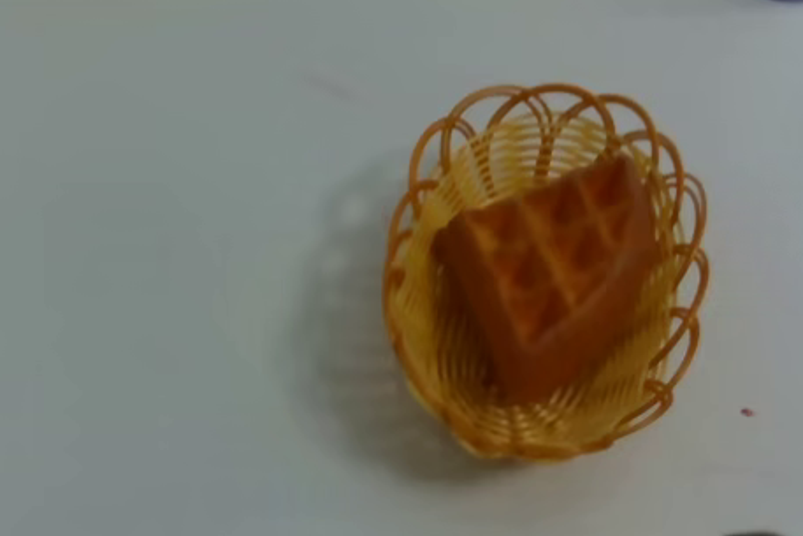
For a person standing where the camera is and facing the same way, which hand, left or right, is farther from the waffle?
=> Left
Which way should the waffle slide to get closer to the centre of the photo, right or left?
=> Left
